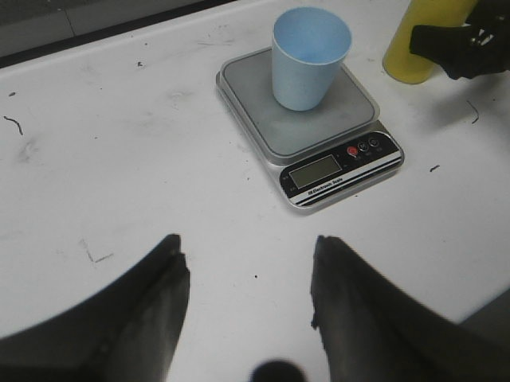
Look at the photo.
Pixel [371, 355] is 28.2 cm above the table.
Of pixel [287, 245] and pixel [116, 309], pixel [116, 309] is higher.
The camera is 36.7 cm above the table.
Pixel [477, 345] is 29.7 cm above the table.
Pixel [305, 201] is 2.0 cm above the table.
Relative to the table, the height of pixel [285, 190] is 2.1 cm.
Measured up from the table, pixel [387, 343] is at 28.9 cm.
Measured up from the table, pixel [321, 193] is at 2.0 cm.
